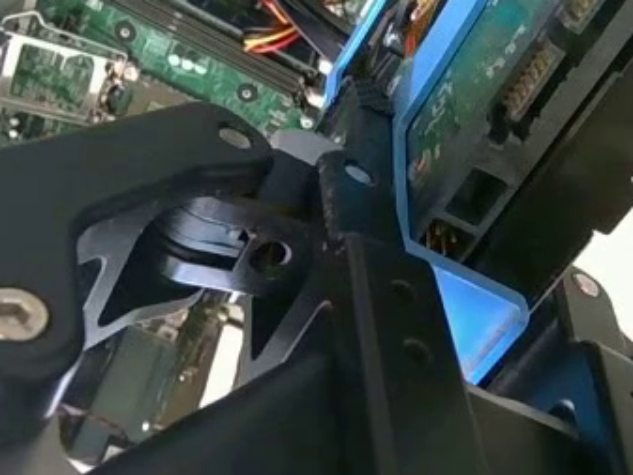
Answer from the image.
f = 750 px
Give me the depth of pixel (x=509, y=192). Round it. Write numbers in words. twelve centimetres
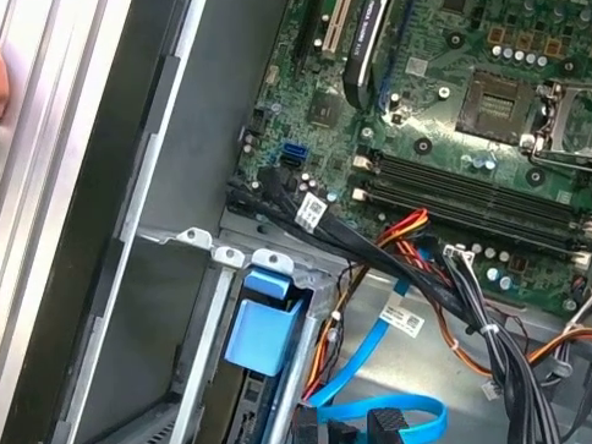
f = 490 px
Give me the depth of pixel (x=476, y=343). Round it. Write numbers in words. thirty-two centimetres
